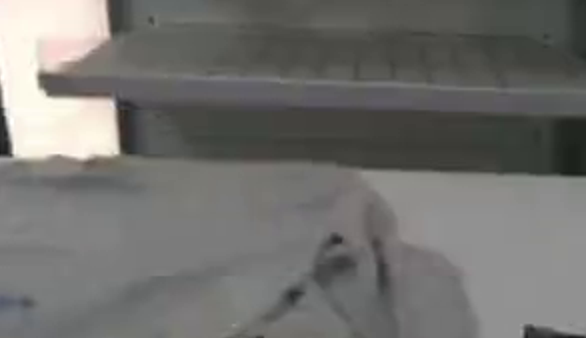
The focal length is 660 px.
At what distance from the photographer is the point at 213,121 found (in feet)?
4.70

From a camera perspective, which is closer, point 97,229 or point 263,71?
point 97,229

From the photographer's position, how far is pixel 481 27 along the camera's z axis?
1316 mm

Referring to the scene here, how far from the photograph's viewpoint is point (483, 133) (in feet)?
4.40

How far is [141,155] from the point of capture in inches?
58.28

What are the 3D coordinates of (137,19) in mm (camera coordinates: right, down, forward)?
(-309, -301, 1413)

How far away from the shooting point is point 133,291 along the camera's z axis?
0.34 metres

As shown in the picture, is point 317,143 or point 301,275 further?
point 317,143

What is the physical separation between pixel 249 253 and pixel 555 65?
0.92 m

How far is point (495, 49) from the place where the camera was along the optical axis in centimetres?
122.1

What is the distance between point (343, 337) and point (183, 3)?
1196mm

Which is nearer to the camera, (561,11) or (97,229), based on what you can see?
(97,229)

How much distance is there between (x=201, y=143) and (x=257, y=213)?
1044 mm

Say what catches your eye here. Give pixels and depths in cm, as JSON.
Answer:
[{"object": "shirt", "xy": [37, 259], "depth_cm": 37.7}, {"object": "sleeve", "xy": [333, 317], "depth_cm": 30.2}]

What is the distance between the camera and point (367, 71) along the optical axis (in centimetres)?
106.9

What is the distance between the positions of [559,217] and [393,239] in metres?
0.12

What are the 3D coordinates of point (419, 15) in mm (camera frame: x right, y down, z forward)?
(255, -308, 1327)

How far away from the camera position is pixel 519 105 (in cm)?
97.7
